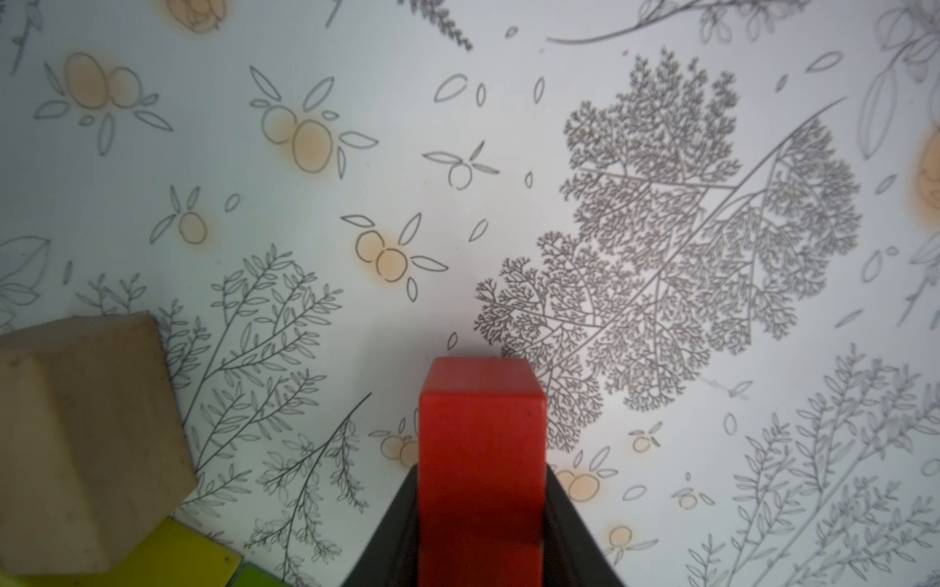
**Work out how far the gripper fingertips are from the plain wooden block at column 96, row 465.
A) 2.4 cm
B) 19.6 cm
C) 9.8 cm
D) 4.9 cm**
C

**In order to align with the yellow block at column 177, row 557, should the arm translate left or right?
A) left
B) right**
A

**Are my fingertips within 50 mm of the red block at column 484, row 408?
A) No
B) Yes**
B

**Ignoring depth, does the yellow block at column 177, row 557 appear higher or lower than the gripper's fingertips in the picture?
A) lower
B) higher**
A

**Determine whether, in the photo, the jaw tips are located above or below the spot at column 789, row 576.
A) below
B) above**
B

